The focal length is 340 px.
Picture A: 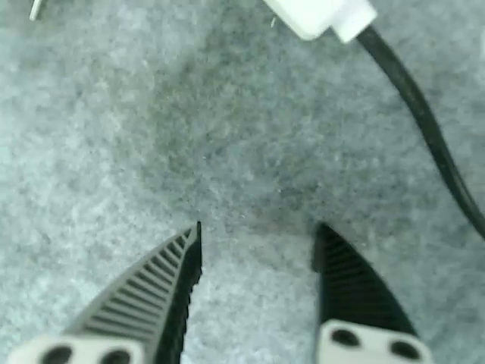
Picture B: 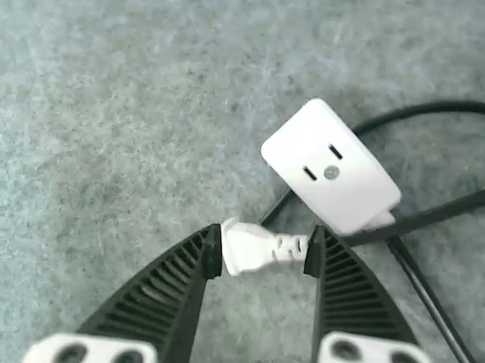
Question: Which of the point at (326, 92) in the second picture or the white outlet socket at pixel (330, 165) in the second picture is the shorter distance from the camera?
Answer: white outlet socket at pixel (330, 165) in the second picture

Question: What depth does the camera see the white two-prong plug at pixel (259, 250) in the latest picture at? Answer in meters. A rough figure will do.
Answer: 0.14

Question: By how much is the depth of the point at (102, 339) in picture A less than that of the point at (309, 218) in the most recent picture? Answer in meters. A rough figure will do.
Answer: 0.08

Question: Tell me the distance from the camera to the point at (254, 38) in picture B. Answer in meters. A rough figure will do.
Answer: 0.16

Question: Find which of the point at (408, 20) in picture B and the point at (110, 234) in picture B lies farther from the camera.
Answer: point at (110, 234) in picture B

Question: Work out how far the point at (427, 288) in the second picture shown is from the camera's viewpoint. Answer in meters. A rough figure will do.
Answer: 0.13

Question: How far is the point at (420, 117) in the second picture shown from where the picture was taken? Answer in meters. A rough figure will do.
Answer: 0.14

